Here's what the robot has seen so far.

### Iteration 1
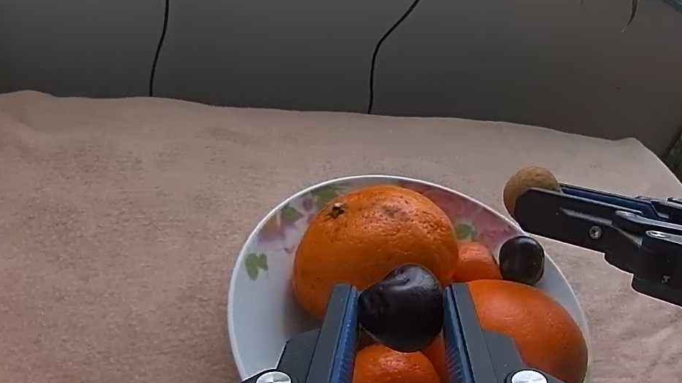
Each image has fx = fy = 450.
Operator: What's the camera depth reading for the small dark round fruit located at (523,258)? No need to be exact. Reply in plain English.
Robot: The small dark round fruit located at (523,258) appears at a camera distance of 233 mm.

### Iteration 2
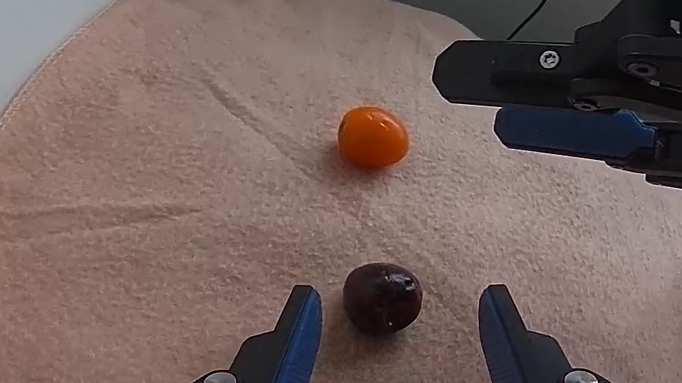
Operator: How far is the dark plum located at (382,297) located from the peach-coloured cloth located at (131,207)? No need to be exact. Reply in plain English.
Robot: The peach-coloured cloth located at (131,207) lies at a distance from the dark plum located at (382,297) of about 87 mm.
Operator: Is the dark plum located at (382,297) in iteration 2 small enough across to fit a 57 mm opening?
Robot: Yes.
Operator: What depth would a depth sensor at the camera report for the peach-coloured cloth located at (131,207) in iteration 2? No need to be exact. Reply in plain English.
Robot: The z-distance from the camera to the peach-coloured cloth located at (131,207) in iteration 2 is 129 mm.
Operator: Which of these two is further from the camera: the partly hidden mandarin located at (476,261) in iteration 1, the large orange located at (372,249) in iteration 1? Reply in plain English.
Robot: Checking the partly hidden mandarin located at (476,261) in iteration 1 against the large orange located at (372,249) in iteration 1, the farther from the camera turns out to be the partly hidden mandarin.
